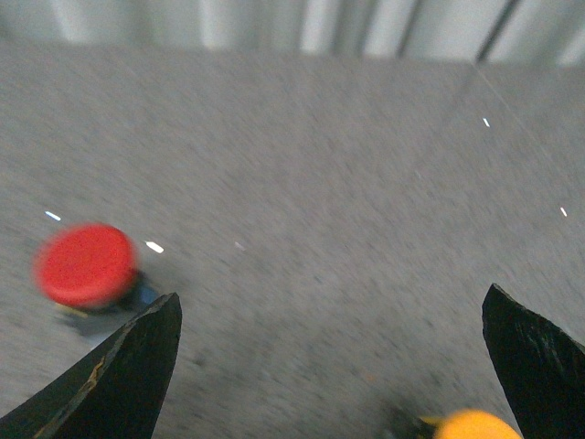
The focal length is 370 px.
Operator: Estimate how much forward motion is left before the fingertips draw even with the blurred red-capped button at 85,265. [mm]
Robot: The along-axis distance from the fingertips to the blurred red-capped button at 85,265 works out to 42 millimetres.
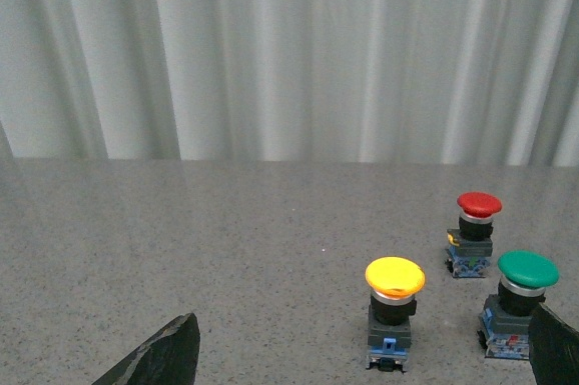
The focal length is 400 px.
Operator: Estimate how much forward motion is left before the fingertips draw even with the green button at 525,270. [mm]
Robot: The along-axis distance from the fingertips to the green button at 525,270 works out to 140 millimetres.
